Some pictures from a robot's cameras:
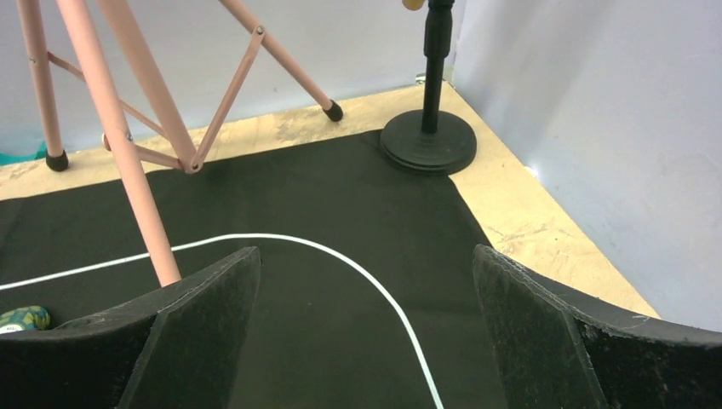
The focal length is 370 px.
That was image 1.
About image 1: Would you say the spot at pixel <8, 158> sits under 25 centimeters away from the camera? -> nope
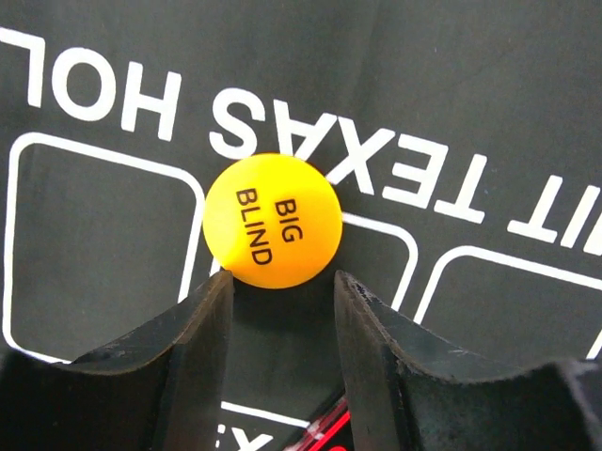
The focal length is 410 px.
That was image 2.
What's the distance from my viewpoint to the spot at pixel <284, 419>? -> 17.0 centimeters
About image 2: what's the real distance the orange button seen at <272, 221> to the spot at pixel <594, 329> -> 12.8 centimeters
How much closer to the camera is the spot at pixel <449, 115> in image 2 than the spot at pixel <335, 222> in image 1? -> 22.1 centimeters
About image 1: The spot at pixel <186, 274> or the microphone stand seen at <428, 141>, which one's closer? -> the spot at pixel <186, 274>
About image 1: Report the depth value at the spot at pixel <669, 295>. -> 29.7 centimeters
